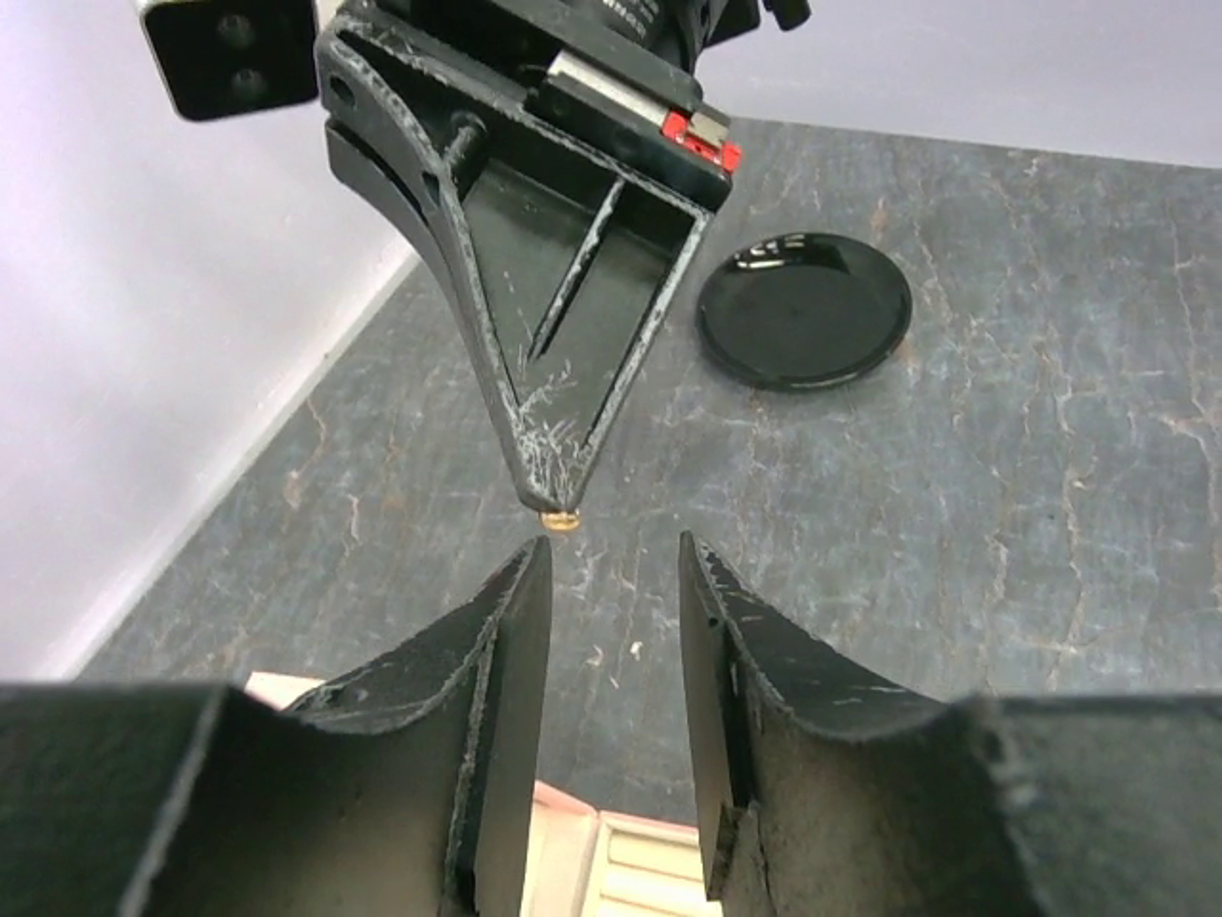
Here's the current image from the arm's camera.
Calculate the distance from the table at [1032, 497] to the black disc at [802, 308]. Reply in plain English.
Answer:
From the table to the black disc it is 7.9 inches.
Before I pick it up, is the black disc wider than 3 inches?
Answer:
yes
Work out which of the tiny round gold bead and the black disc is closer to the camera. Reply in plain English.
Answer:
Of the tiny round gold bead and the black disc, the one in front from the camera's view is the tiny round gold bead.
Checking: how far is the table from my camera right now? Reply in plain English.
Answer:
The camera sees the table at a depth of 17.3 inches.
